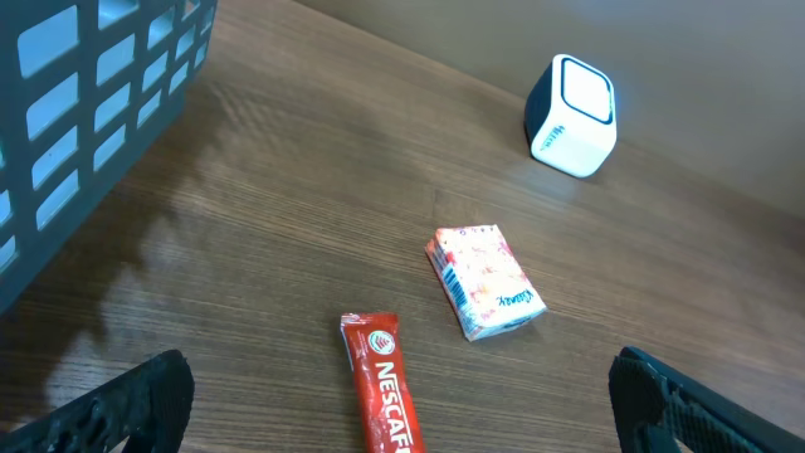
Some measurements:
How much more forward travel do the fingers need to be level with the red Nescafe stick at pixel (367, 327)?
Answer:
10.5 centimeters.
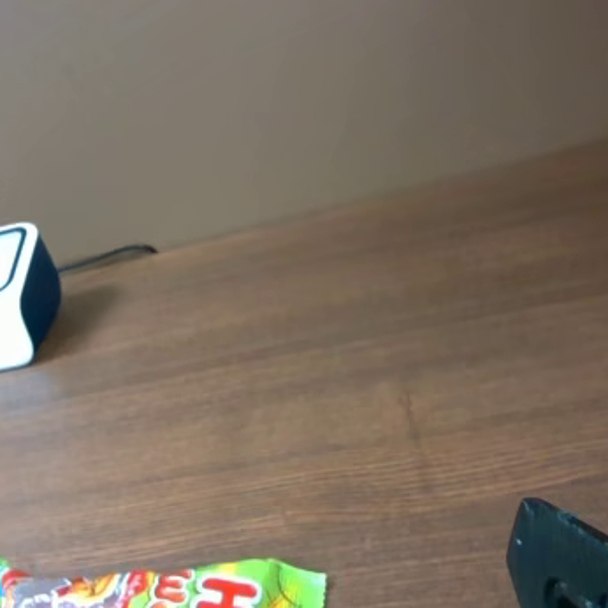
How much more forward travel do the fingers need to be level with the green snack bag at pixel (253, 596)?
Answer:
9.4 centimeters.
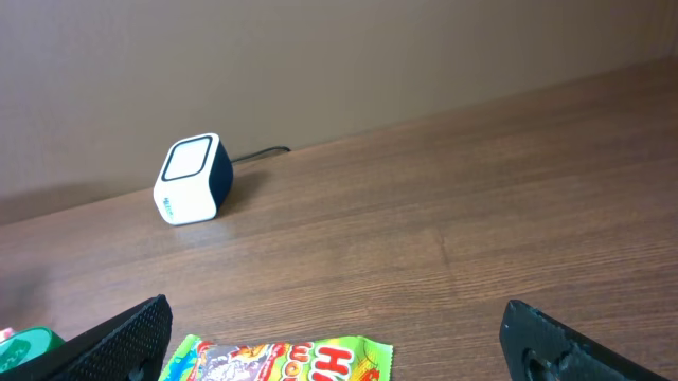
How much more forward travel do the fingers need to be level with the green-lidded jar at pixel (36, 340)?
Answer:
10.2 centimeters.
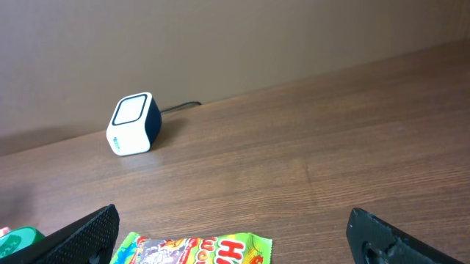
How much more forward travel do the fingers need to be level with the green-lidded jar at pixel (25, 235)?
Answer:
10.2 centimeters.
